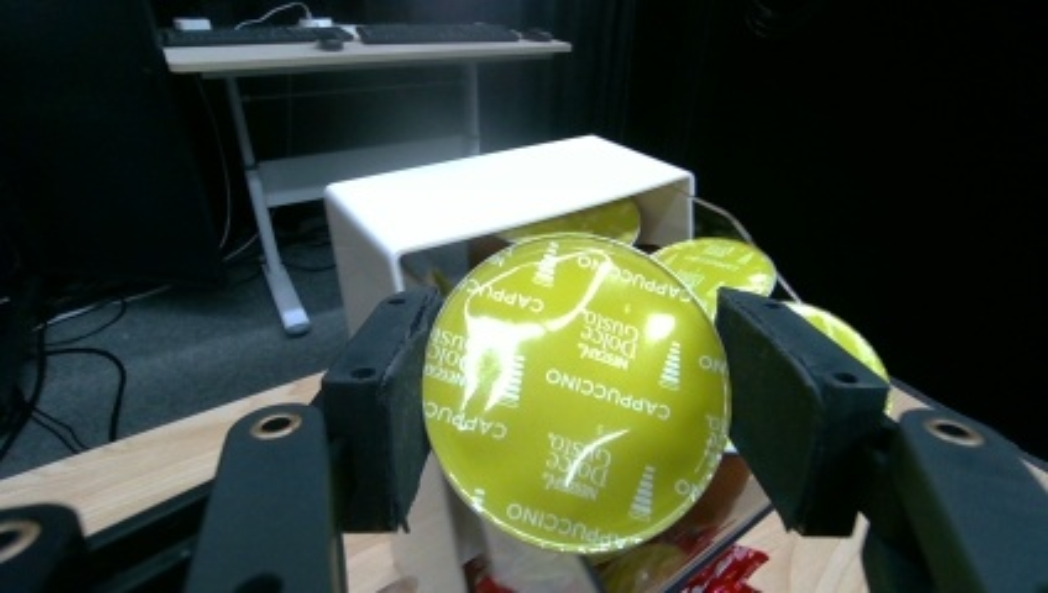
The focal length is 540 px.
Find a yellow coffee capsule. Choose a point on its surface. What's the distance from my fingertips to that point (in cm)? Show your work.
Where the fingertips would meet: at (569, 332), depth ≈ 11.4 cm
Yellow coffee capsule: at (577, 401), depth ≈ 8.6 cm
Forward = object depth - fingertip depth = 8.6 - 11.4 = -2.8 cm
Right of the fingertips ≈ -0.1 cm
Down from the fingertips ≈ 0.9 cm
Distance = √(forward² + right² + down²) = √((-2.8)² + (-0.1)² + 0.9²) = 2.9 cm
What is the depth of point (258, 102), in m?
1.530
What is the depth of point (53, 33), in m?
1.099
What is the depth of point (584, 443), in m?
0.085
